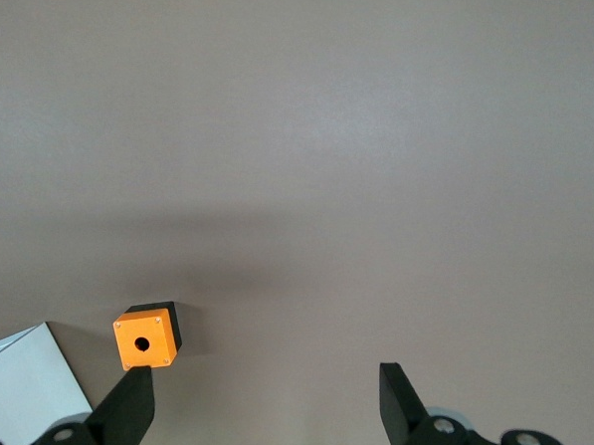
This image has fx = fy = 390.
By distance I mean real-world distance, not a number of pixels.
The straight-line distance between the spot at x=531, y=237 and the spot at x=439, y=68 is 12 inches.
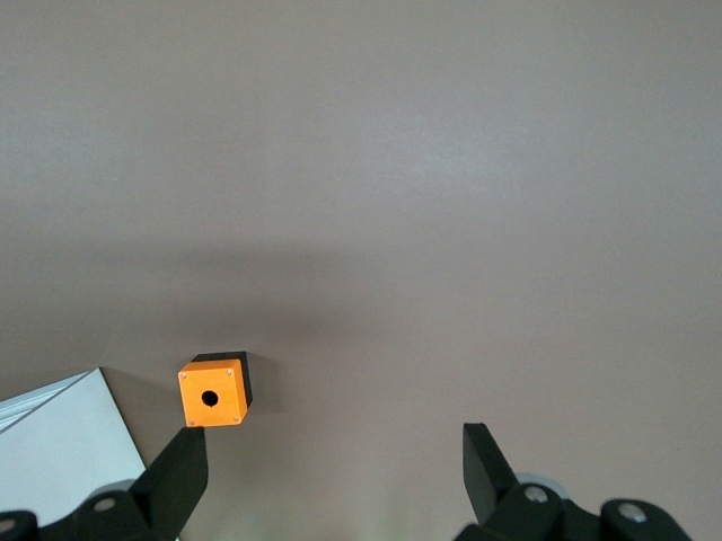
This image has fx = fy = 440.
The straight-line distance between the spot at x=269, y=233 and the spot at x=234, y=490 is 16 inches.
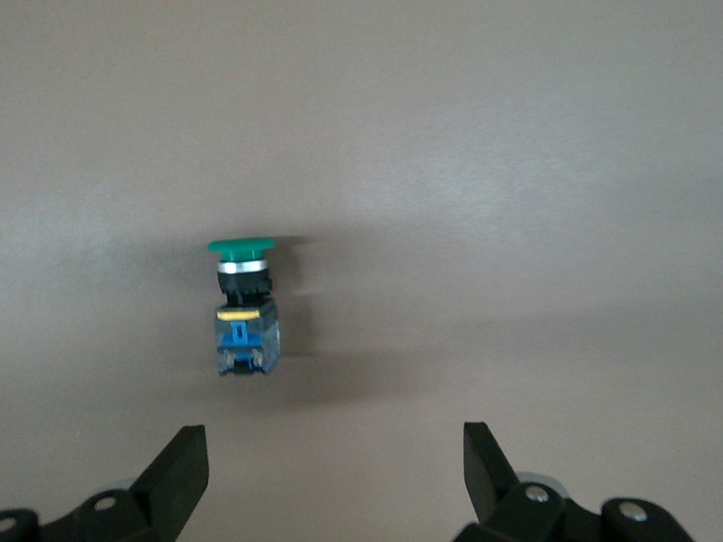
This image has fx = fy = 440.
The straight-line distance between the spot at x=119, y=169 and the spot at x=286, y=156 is 4 inches.
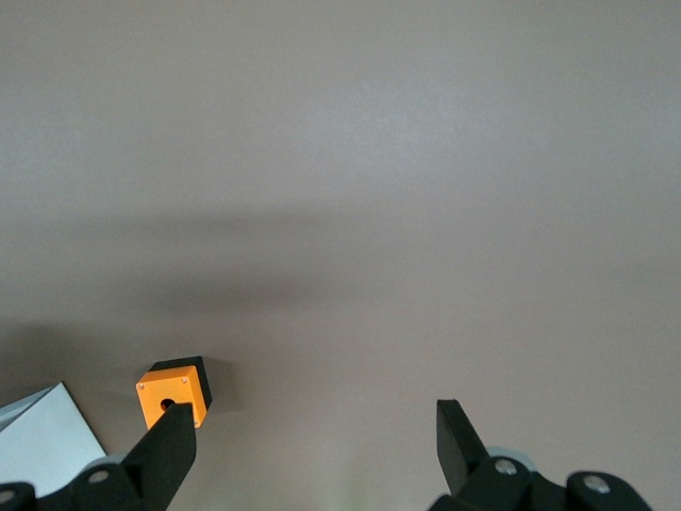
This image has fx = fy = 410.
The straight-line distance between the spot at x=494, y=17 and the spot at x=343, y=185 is 11 inches.
